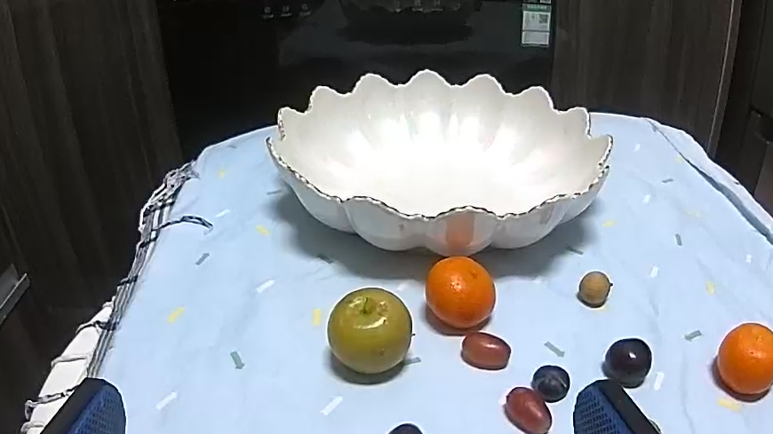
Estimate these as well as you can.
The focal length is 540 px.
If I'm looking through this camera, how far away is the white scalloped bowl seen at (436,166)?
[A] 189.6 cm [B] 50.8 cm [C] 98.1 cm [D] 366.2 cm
B

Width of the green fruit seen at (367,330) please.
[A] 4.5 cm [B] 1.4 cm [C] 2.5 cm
A

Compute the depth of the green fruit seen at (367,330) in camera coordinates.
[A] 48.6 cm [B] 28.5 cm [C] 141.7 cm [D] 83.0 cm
B

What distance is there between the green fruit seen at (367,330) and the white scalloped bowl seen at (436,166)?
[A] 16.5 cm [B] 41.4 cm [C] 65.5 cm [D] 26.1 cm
D

